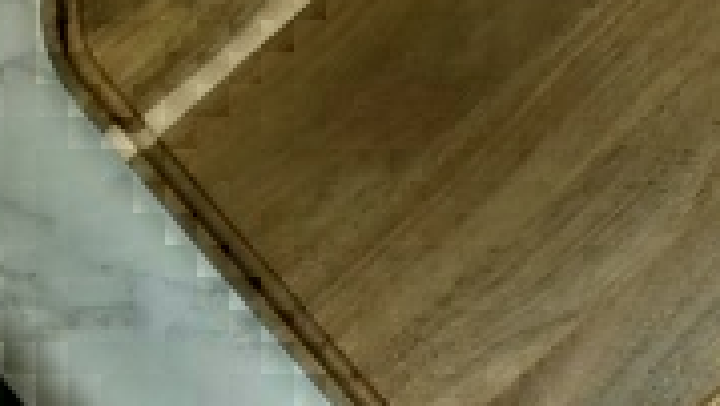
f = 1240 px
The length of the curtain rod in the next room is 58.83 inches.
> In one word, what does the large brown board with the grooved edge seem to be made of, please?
Wood
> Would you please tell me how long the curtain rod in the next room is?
58.83 inches
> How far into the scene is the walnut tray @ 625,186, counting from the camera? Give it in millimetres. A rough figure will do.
440
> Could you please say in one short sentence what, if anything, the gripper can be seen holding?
The gripper can't be seen holding anything in this photo.
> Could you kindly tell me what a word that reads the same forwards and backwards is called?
A word that reads the same in both directions is called a palindrome.
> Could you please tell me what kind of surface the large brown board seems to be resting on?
A pale, marble-look surface
